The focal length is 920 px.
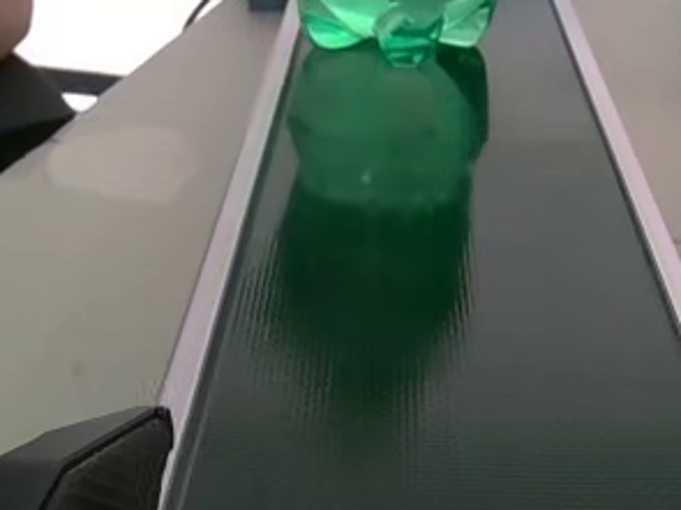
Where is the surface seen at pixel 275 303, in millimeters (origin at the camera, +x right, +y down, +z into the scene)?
(-11, 9, 158)

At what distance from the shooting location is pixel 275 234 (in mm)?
177

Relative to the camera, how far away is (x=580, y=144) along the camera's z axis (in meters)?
0.222

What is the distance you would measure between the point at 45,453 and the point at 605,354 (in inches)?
3.88

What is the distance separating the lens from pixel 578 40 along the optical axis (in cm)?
28.4

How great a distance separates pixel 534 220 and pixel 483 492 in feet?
0.263

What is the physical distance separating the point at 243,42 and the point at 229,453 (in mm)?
375

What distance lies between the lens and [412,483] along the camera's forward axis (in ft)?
0.401

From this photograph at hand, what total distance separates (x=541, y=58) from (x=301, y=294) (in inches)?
5.73

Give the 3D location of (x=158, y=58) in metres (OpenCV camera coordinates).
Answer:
(-0.088, -0.095, 0.463)

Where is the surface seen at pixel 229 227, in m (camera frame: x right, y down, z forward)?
(-0.021, -0.005, 0.180)

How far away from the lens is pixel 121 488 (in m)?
0.086

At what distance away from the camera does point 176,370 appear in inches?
5.71

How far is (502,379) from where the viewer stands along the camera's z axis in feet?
0.468

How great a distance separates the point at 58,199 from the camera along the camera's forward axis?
33.2 centimetres

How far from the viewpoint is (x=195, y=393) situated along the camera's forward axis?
0.457 ft
